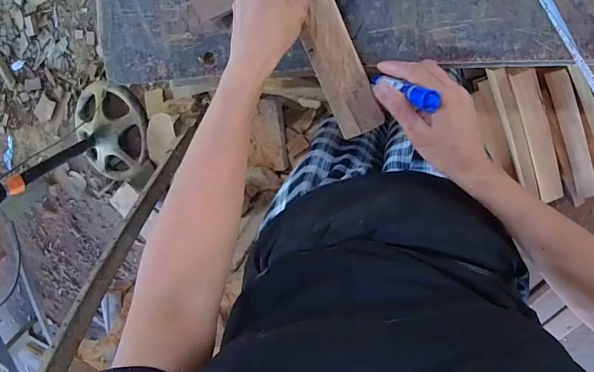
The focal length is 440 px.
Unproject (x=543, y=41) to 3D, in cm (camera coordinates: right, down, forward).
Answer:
(28.9, -16.5, 43.6)

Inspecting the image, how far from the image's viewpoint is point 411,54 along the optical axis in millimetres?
488

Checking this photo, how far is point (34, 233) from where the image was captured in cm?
204.6

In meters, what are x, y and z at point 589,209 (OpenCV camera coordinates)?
(0.957, 0.110, 1.223)

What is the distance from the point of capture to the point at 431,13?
461mm

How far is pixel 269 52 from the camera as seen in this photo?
1.215ft

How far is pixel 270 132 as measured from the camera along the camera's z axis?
4.315ft

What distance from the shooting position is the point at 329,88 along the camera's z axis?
18.01 inches

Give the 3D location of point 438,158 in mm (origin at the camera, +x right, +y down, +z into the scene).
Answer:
(133, -24, 398)

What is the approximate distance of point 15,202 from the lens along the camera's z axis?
1878 mm

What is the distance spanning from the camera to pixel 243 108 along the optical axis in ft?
1.174

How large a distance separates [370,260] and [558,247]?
175 mm

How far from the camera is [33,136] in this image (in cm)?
178.1
